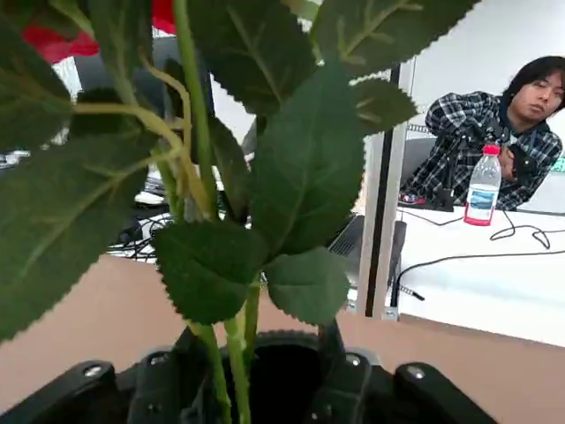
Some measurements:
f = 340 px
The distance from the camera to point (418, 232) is 87.4 cm.
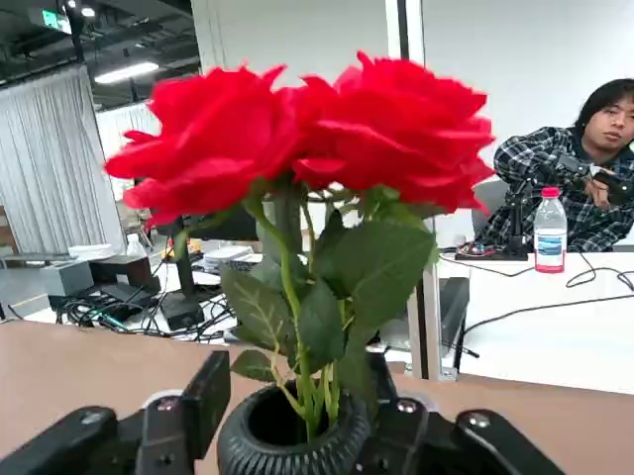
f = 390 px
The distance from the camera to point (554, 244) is 85.5 cm.
